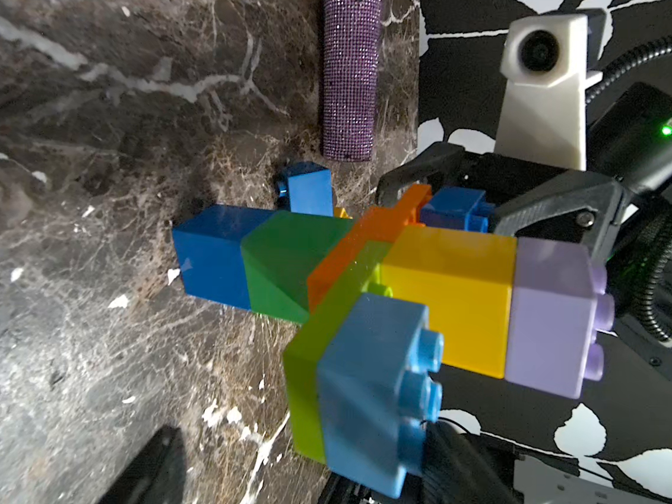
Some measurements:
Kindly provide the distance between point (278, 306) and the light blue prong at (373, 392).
73 millimeters
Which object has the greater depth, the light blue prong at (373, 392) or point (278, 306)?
point (278, 306)
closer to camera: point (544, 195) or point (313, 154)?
point (544, 195)
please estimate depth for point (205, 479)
219 millimeters
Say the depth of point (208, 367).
209 millimeters
